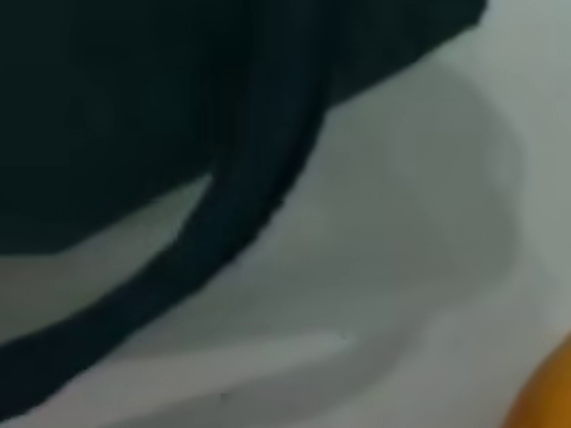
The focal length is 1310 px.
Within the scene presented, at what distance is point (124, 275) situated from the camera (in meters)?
0.34

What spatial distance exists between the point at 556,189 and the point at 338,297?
8.0cm

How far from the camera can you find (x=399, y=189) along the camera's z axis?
0.37m

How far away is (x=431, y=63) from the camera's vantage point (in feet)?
1.32

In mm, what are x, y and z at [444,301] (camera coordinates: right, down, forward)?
(42, 24, 348)

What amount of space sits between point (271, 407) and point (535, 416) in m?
0.07

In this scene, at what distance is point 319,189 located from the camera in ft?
1.20

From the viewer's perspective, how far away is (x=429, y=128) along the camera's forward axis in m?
0.39

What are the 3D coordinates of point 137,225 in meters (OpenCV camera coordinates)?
(-0.038, 0.003, 0.345)

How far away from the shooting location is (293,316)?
1.110ft

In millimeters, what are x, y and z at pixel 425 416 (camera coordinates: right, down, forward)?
(35, 50, 326)

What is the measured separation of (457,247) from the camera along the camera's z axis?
1.183 ft

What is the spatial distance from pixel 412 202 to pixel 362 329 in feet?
0.15

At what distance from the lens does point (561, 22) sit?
0.42m

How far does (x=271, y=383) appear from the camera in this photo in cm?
32.6
